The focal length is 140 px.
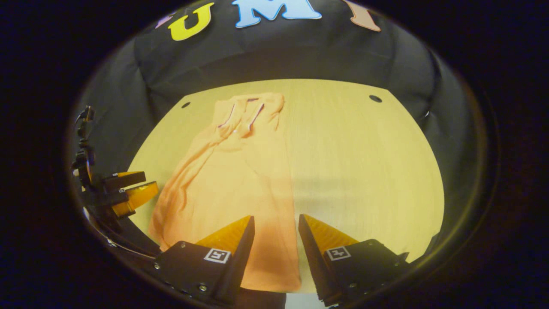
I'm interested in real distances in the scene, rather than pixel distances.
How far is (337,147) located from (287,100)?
25.2 centimetres

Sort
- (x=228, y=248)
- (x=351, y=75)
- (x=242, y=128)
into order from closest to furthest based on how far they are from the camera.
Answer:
1. (x=228, y=248)
2. (x=242, y=128)
3. (x=351, y=75)

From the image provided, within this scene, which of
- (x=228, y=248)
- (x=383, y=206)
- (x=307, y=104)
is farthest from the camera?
(x=307, y=104)

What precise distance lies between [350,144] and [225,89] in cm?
62.3

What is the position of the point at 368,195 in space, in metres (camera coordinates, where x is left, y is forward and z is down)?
(-0.162, 0.191, 0.073)

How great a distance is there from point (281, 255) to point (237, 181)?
0.164 m

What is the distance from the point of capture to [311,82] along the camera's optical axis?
19.33 inches

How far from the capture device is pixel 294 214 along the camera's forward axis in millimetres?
198

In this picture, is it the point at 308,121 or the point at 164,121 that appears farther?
the point at 164,121

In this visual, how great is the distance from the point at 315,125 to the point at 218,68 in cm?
61.0

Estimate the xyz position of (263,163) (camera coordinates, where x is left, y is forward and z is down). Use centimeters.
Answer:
(2.2, 26.3, 1.1)

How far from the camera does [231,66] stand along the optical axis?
0.505 m

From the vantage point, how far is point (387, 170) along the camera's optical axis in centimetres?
20.9

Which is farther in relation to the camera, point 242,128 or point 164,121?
point 164,121

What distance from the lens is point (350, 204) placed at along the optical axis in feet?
0.622

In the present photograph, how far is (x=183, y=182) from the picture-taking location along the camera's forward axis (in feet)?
0.797

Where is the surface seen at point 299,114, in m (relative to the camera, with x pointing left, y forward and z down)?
(-0.066, 0.351, -0.132)

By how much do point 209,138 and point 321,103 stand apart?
340mm

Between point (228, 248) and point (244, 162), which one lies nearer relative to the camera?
point (228, 248)

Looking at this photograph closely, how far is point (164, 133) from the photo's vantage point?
424 millimetres

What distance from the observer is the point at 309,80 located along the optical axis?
50.4 centimetres

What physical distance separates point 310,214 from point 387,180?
0.550 feet

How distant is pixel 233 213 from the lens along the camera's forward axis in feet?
0.679
